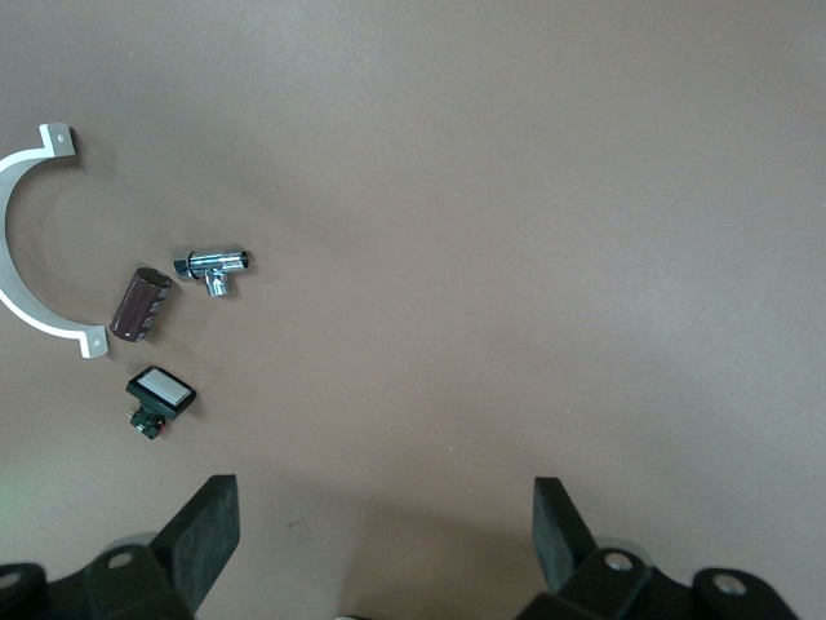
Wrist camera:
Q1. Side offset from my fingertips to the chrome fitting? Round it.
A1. Left by 6 inches

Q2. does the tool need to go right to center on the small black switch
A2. No

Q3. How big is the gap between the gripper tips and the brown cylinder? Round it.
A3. About 14 inches

